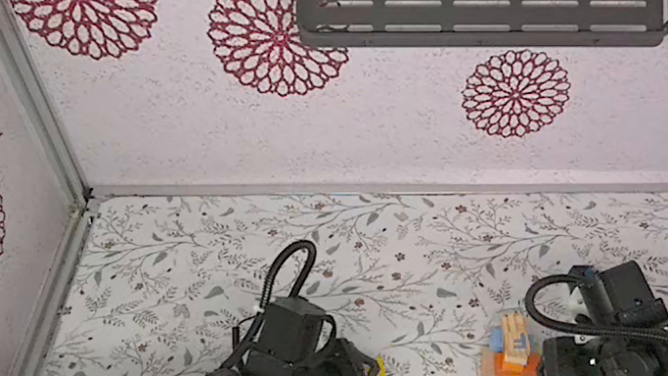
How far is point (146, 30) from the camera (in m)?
1.050
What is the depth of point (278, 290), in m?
1.106
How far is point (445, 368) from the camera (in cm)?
102.2
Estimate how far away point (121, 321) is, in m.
1.070
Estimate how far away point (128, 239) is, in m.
1.171
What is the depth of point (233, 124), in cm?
118.2
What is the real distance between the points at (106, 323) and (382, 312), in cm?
40.7
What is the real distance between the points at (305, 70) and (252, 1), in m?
0.133
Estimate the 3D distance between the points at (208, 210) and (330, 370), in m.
0.494
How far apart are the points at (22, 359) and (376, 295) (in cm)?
53.5
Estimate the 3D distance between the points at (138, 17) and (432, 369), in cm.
65.0
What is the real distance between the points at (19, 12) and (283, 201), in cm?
47.0
